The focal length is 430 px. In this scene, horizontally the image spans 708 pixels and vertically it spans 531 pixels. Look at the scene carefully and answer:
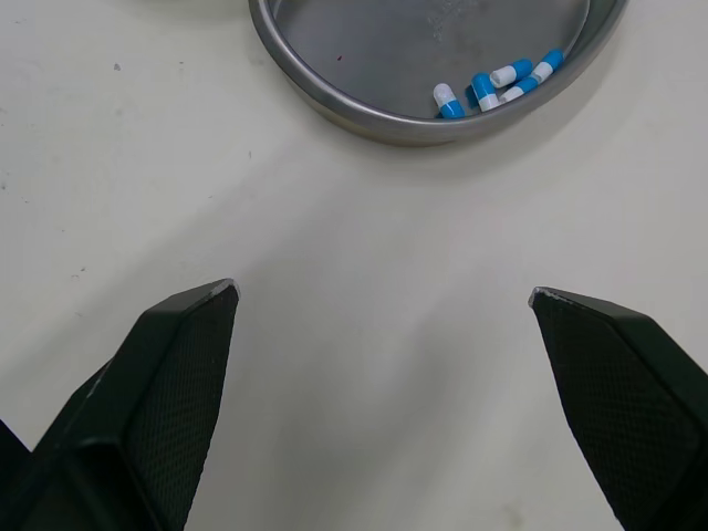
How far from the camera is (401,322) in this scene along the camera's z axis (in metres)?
0.153

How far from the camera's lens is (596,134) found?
180 millimetres

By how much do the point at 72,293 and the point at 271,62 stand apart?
0.365 ft

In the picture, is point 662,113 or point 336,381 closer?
point 336,381

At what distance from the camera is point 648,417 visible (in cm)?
6.3

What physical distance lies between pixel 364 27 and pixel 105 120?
107mm

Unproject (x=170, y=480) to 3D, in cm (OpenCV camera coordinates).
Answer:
(-2.7, 3.2, 6.4)

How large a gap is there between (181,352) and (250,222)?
91 mm

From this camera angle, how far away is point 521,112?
15.5 cm

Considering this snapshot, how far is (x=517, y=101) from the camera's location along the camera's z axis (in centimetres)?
15.2

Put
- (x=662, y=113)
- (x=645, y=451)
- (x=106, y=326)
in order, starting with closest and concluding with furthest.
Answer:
(x=645, y=451), (x=106, y=326), (x=662, y=113)

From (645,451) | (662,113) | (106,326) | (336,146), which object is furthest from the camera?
(662,113)

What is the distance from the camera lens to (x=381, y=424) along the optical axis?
5.68 inches

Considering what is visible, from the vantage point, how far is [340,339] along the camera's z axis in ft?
0.489

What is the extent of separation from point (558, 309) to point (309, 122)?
4.55 inches

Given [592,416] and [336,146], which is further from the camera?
[336,146]

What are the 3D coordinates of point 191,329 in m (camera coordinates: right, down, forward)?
(-0.028, 0.010, 0.074)

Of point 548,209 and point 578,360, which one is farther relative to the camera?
point 548,209

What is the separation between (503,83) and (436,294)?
93 millimetres

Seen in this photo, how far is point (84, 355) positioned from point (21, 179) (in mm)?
65

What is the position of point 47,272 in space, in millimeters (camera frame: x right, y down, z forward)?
(-102, 2, 142)

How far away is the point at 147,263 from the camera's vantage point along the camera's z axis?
0.482ft

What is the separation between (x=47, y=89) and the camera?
6.04 inches
